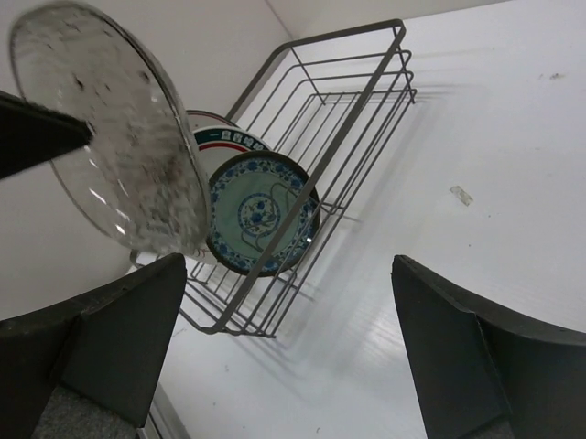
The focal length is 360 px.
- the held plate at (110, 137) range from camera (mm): 216
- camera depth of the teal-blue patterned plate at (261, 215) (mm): 438
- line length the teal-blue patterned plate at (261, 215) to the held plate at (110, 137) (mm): 237
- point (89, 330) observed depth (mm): 83
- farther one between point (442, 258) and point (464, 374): point (442, 258)
